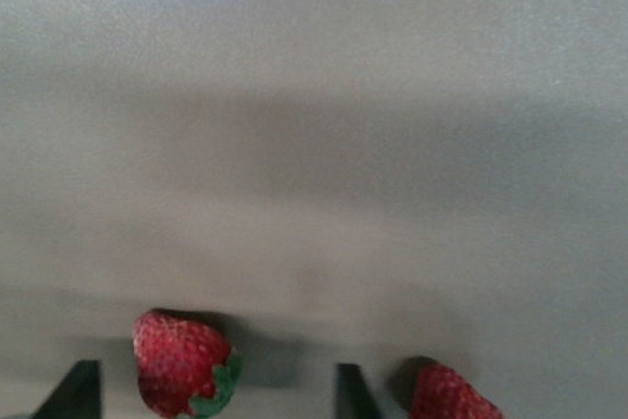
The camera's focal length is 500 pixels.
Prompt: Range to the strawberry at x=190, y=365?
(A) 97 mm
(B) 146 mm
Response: B

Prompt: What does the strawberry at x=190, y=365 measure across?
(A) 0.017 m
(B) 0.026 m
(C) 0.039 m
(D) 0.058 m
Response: C

